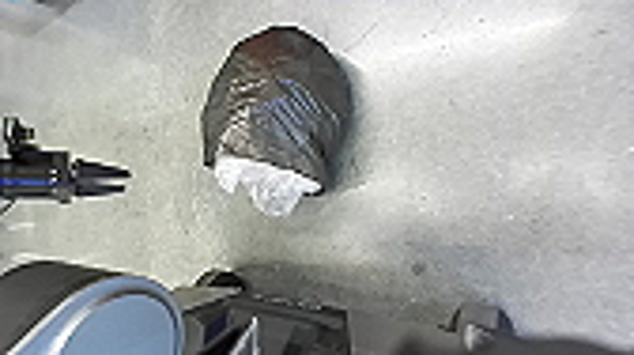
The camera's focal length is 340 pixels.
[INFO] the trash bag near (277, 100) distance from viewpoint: 59 cm
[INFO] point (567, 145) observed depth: 52 cm
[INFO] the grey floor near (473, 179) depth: 59 cm
